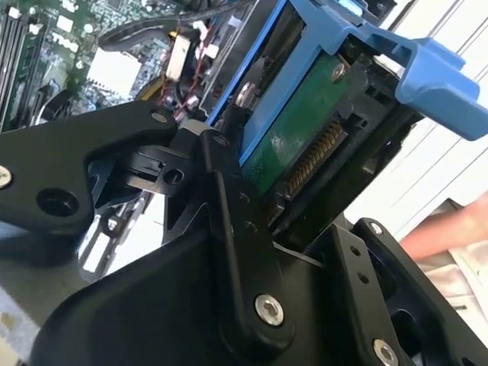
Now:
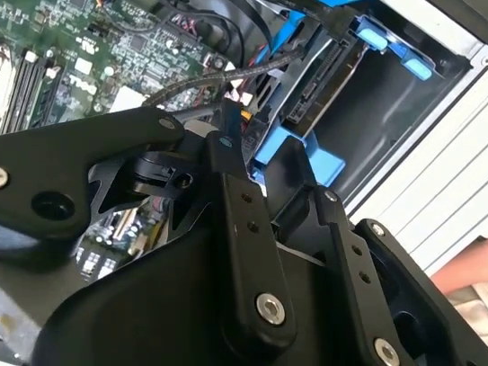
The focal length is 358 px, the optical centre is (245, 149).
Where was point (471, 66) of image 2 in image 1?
[395, 3]
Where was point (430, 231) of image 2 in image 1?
[400, 191]
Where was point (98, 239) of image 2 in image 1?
hidden
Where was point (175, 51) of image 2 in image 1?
[149, 9]
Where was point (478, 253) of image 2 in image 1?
[452, 218]
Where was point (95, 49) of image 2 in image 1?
[75, 7]
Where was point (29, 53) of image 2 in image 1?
[12, 9]
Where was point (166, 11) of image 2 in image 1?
out of view
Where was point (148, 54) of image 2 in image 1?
[125, 12]
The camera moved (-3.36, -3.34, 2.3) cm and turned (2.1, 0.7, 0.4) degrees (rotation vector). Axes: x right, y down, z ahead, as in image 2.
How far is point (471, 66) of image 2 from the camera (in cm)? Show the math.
Same point in image 1: (395, 3)
Lens distortion: small
Corrected for the turn = (395, 3) rotated by (-2.1, -0.7, -0.4) degrees = (387, 18)
Shift in x = 387 - 471 = -84 px
Pixels from centre = 387 - 245 = 142 px
Depth = (focal length * move right - pixels from centre * move ahead) / shift = (358 * (-3.36) - 142 * 2.3) / (-84) = (-1202.88 - 326.6) / (-84) = -1529.48 / (-84) = 18.2 cm
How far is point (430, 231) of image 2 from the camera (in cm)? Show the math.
Same point in image 1: (400, 191)
Lens distortion: small
Corrected for the turn = (400, 191) rotated by (-2.1, -0.7, -0.4) degrees = (396, 203)
Shift in x = 396 - 430 = -34 px
Pixels from centre = 396 - 245 = 151 px
Depth = (focal length * move right - pixels from centre * move ahead) / shift = (358 * (-3.36) - 151 * 2.3) / (-34) = (-1202.88 - 347.3) / (-34) = -1550.18 / (-34) = 45.6 cm
